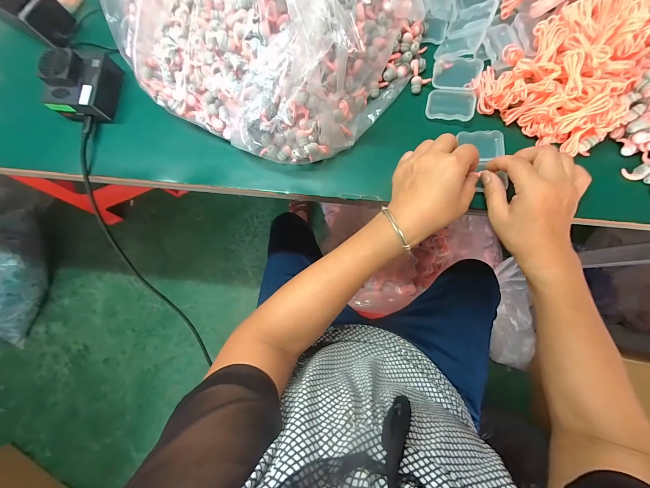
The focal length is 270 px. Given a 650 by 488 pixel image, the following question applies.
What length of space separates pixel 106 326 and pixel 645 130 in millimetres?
1467

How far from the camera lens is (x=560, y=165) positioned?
10.63 inches

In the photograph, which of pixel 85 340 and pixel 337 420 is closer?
pixel 337 420

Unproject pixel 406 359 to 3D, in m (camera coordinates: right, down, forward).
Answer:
(0.109, 0.155, 0.366)

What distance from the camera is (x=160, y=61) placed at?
0.311m

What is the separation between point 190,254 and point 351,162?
88.2cm

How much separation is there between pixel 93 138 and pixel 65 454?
135.8 centimetres

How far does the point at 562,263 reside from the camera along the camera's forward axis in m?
0.266

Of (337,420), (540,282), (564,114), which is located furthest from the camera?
(564,114)

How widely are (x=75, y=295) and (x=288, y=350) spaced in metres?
1.190

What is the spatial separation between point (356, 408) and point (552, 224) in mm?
257

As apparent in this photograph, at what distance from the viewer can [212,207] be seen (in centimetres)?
105.4

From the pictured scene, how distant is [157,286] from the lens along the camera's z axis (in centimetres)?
101.2

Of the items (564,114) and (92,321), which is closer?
(564,114)

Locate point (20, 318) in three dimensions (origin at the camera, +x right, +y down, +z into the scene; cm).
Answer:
(-112.2, 27.6, 100.8)

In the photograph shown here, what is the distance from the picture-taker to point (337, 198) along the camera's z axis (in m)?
0.340

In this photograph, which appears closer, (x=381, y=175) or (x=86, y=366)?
(x=381, y=175)

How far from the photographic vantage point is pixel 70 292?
1.027 meters

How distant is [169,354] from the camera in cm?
103.9

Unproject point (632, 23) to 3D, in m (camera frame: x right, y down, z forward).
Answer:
(0.305, -0.218, 0.271)

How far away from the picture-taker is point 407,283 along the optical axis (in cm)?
71.8

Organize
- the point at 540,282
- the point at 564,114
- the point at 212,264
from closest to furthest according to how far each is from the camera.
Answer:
the point at 540,282 < the point at 564,114 < the point at 212,264

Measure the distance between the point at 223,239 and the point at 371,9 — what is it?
2.921 ft
